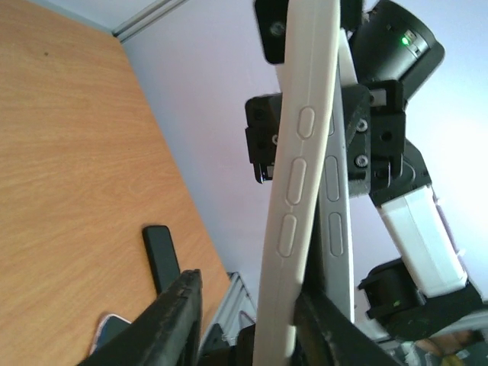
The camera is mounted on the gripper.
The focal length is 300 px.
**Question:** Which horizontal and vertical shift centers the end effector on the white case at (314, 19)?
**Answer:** Approximately 18 millimeters right and 76 millimeters up.

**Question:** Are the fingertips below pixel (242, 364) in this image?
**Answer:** No.

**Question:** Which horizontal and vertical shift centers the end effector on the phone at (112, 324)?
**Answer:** Approximately 184 millimeters left and 288 millimeters down.

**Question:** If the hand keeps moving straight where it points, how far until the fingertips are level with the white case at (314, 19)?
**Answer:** 15 millimeters forward.

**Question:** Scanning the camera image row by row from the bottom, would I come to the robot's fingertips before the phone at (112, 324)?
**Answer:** No.

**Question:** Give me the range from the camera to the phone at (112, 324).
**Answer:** 412 millimeters, roughly.

